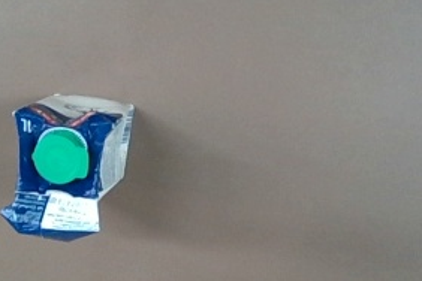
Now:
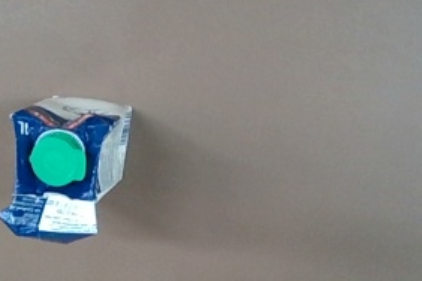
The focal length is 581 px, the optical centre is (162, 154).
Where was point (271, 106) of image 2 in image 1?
[273, 105]
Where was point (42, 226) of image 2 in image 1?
[45, 224]
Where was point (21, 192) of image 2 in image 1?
[24, 189]
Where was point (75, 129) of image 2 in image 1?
[78, 127]
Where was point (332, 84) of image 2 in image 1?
[335, 83]
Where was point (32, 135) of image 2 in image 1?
[34, 132]
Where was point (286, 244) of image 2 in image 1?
[288, 243]
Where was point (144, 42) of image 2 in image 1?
[146, 41]
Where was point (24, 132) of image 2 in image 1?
[27, 129]
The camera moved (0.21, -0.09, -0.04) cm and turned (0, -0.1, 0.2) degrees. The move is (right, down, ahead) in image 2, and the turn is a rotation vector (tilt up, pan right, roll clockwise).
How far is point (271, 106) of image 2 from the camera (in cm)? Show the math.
Same point in image 1: (273, 105)
Lens distortion: small
With the camera's turn undone = (273, 105) rotated by (0, 0.1, -0.2) degrees = (274, 105)
Parallax in x = 274 - 271 = 3 px, too small to triangulate
Depth by eye: about 54.0 cm
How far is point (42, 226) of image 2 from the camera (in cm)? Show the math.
Same point in image 1: (45, 224)
Lens distortion: small
With the camera's turn undone = (45, 224) rotated by (0, 0.1, -0.2) degrees = (46, 224)
Parallax in x = 46 - 42 = 4 px, too small to triangulate
Depth by eye: about 35.6 cm
